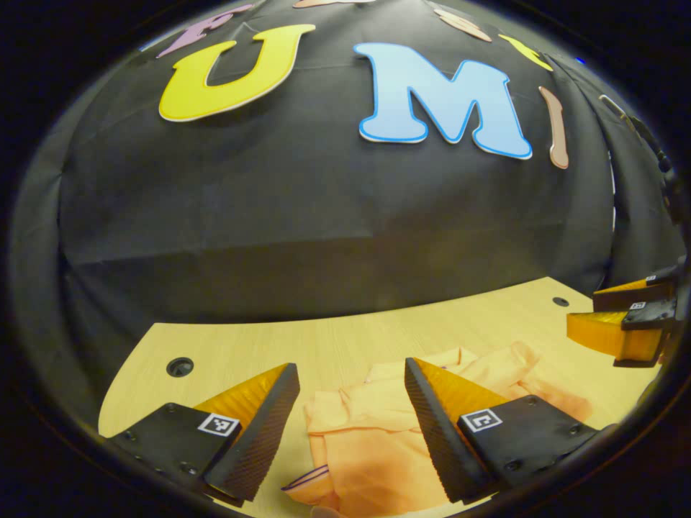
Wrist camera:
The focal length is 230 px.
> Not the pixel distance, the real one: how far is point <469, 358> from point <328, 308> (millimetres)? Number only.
290
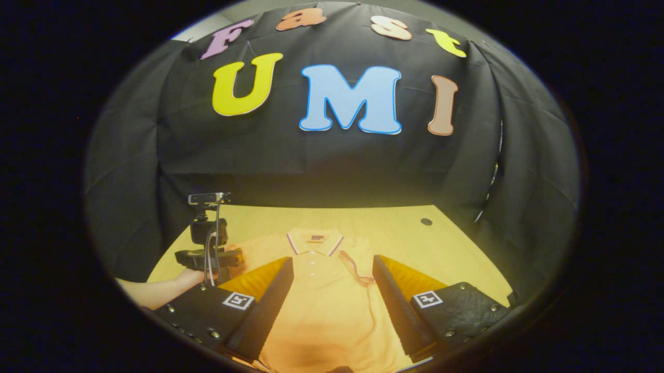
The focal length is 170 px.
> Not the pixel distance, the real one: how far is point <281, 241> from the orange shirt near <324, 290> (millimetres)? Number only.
225
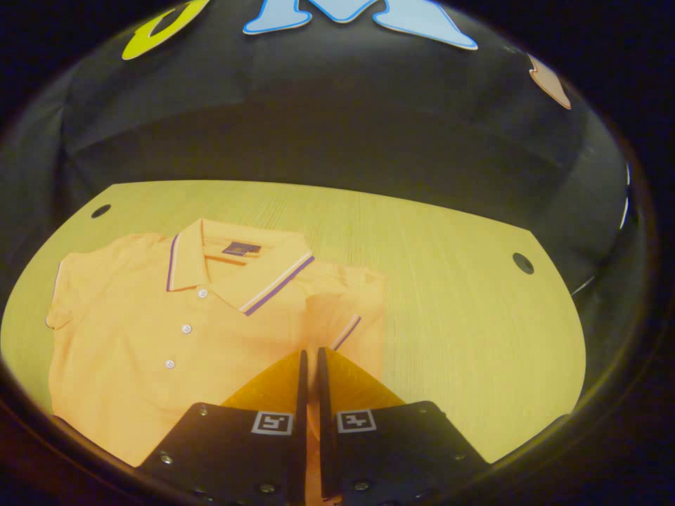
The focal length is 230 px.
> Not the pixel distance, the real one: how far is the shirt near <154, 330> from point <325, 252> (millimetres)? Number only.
211
